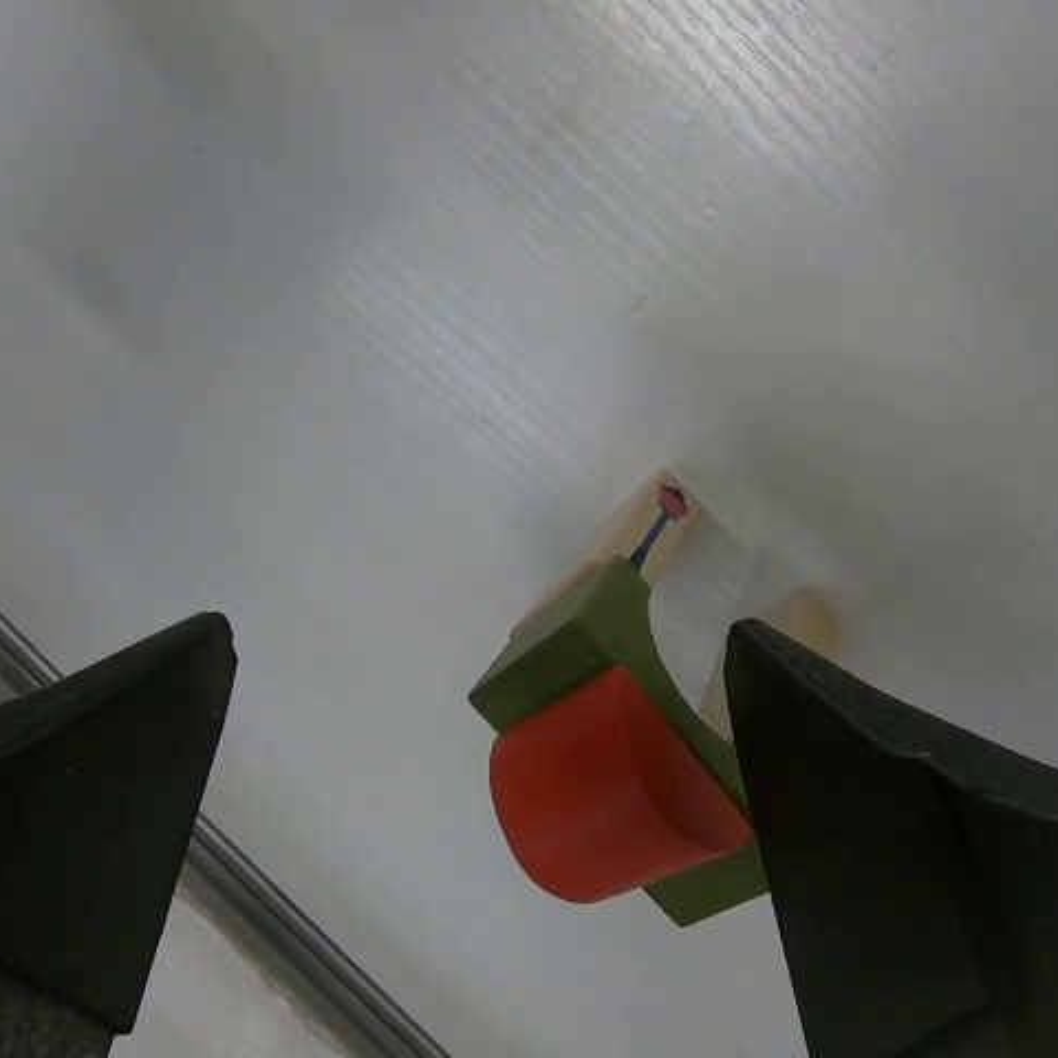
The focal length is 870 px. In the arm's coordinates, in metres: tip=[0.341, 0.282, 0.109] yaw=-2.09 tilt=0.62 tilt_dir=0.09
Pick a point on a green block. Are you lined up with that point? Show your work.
Green block: at (583, 640)
Spot straight below the gripper: (622, 476)
Offset right in the image ≈ 0.018 m (measured parallel to the ground, though from here the point appears left of the landing spot)
Offset up in the image ≈ 0.001 m
Image right, in the arm's axes = (cos(yaw), sin(yaw)) = (cos(-2.09), sin(-2.09)) = (-0.496, -0.868)
Image up, in the arm's axes = (-sin(yaw), cos(yaw)) = (0.868, -0.496)
Move = offset right × image right + offset up × image up = 0.018 × (-0.496, -0.868) + 0.001 × (0.868, -0.496) = (-0.008, -0.016) m
Goal = tip + move = (0.341, 0.282) + (-0.008, -0.016) = (0.333, 0.266) m
Distance to move = √((-0.008)² + (-0.016)²) = 0.018 m
Lined up (within 0.02 m)? 0.018 < 0.02, so yes
